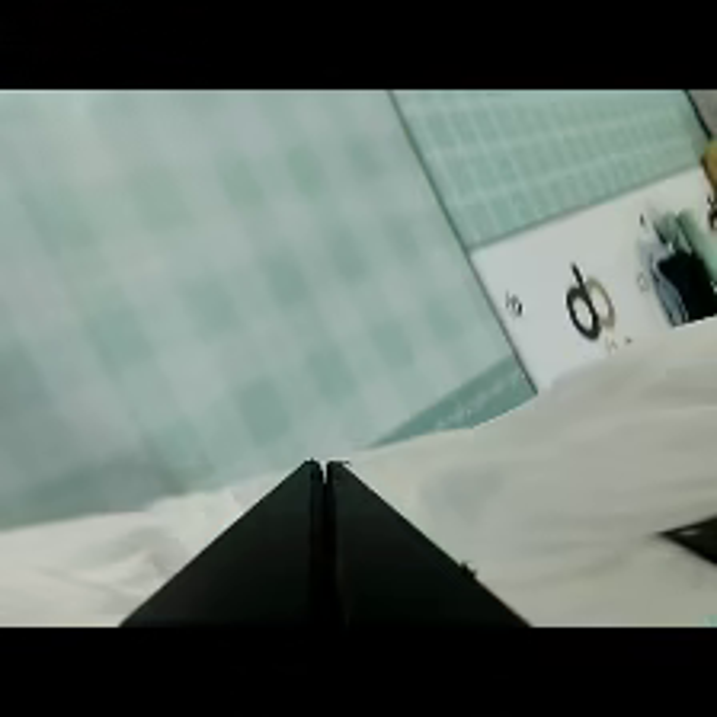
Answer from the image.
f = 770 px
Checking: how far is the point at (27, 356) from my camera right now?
around 0.43 m
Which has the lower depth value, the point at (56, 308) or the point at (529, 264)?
the point at (56, 308)
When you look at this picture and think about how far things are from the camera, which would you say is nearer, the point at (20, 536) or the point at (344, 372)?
the point at (20, 536)
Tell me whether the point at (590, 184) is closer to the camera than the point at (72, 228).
nope
